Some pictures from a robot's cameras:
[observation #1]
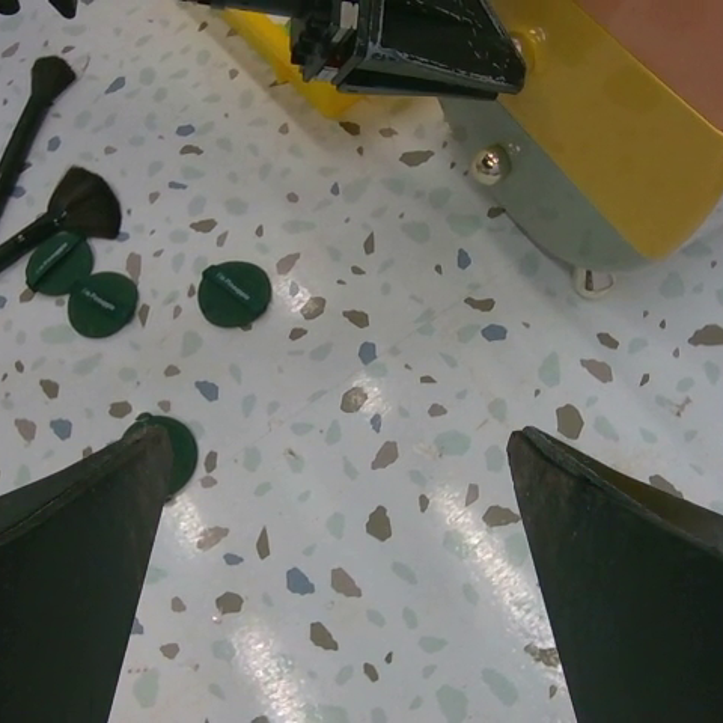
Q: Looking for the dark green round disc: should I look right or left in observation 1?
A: left
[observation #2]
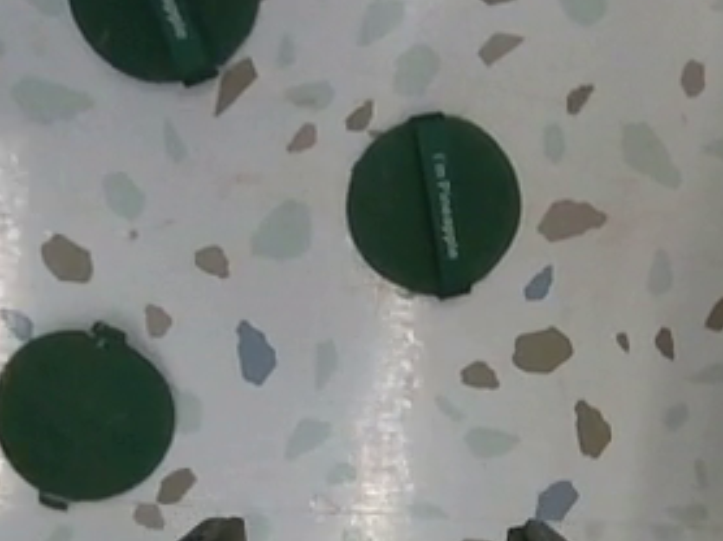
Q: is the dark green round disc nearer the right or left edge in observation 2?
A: left
